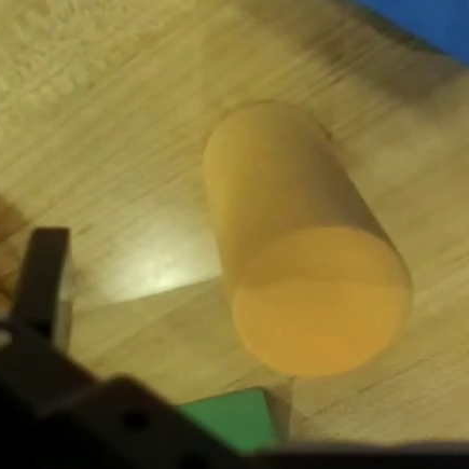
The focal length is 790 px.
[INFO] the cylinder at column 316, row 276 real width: 4 cm.
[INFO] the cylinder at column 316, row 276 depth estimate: 16 cm.
